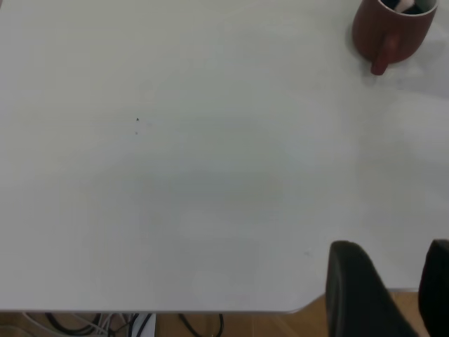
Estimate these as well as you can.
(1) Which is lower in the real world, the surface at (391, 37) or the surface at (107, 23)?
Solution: The surface at (107, 23)
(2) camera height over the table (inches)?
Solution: 17.9 inches
